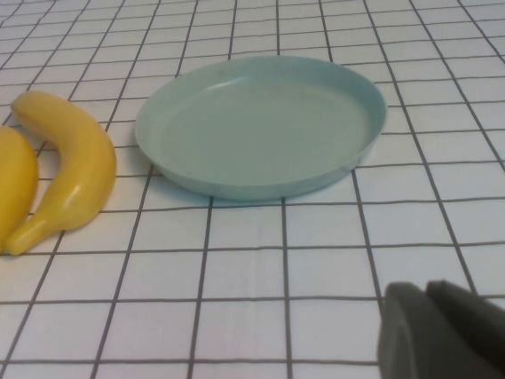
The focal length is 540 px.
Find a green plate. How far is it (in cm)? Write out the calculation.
Position in the image: (261, 124)
Edges: (134, 128), (382, 128)
Size in pixels = 382 − 134 = 248 px
Real size ≈ 20.0 cm
Depth = focal length × real size ÷ size in pixels = 540 × 20.0 ÷ 248 = 43.5 cm
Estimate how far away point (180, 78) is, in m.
0.51
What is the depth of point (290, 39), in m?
0.62
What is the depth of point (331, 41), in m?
0.60
